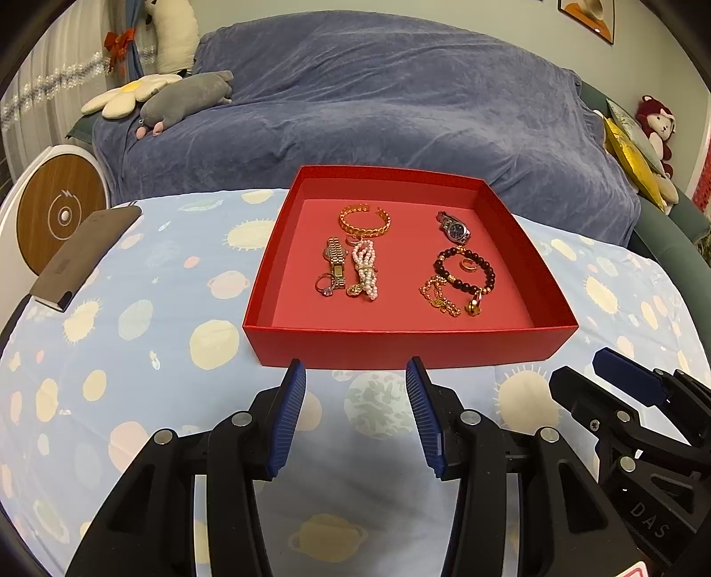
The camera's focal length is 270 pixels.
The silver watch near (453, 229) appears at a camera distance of 29.3 centimetres.
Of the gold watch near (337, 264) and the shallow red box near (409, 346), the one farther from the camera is the gold watch.
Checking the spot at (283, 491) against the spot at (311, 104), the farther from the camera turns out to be the spot at (311, 104).
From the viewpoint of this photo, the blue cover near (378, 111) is 71.1 centimetres away.
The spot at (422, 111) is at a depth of 76.3 centimetres.
